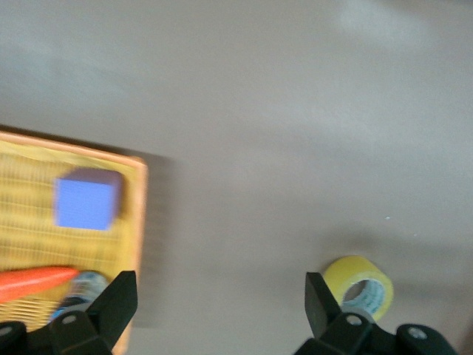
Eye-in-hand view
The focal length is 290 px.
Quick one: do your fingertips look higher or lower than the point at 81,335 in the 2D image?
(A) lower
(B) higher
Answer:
B
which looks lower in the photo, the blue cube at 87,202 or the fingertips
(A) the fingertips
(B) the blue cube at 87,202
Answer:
A
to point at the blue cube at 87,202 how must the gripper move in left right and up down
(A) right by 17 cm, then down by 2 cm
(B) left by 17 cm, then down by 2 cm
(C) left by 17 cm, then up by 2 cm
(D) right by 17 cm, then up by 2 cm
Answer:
C
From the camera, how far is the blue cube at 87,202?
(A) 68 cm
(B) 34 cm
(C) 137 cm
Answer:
B
